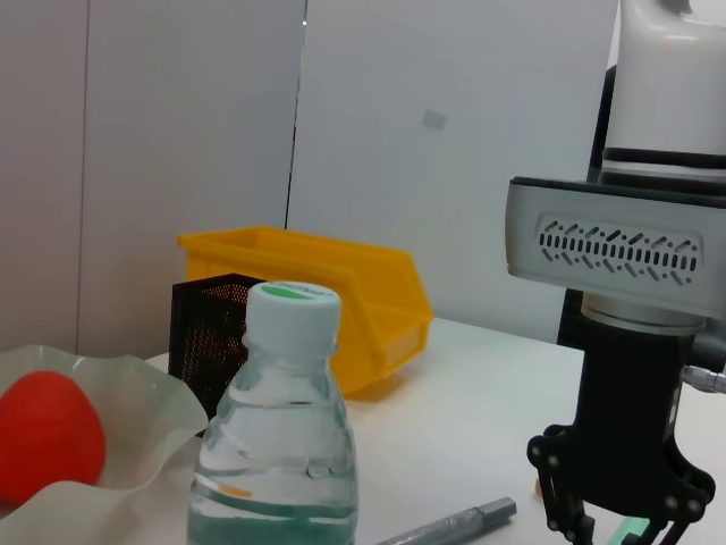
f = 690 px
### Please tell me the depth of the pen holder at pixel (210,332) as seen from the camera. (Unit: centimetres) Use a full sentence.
From the viewpoint of this photo, the pen holder at pixel (210,332) is 49.0cm away.

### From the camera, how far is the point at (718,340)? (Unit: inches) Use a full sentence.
The point at (718,340) appears at a camera distance of 49.6in.

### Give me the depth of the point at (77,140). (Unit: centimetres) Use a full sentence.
The point at (77,140) lies at roughly 59.7cm from the camera.

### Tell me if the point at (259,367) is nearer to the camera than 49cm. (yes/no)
yes

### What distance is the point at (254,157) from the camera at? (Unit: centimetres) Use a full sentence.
In this image, the depth of the point at (254,157) is roughly 87.8cm.

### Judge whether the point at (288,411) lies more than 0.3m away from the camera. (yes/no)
no

